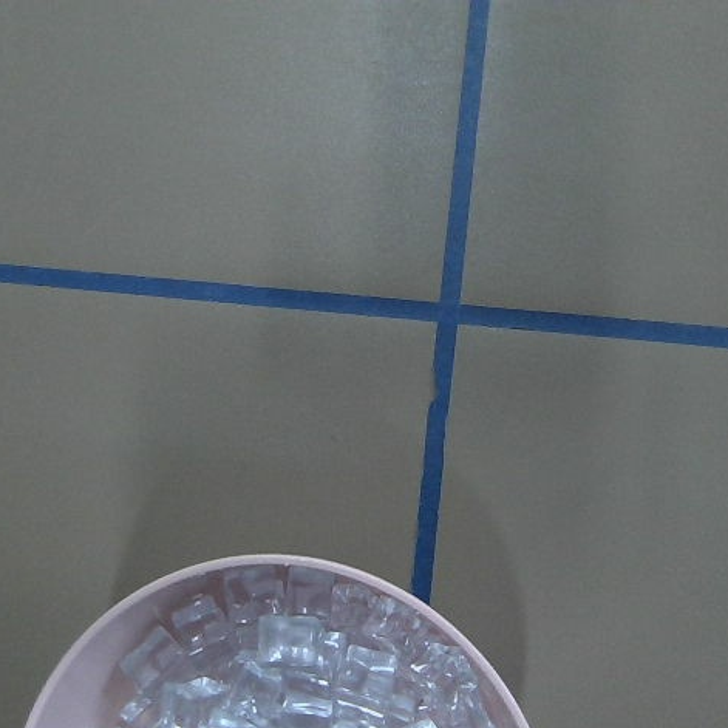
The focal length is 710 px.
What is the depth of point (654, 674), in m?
0.342
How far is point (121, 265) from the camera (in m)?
0.380
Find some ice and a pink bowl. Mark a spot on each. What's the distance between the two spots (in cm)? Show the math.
Ice: at (288, 637), depth: about 28.7 cm
Pink bowl: at (81, 696), depth: about 29.3 cm
Offset across the image: about 8.9 cm
Depth offset = 29.3 - 28.7 = 0.6 cm
Straight-line distance = sqrt(offset across the image^2 + depth offset^2) = sqrt(8.9^2 + 0.6^2) = 8.9 cm
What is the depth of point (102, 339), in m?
0.378
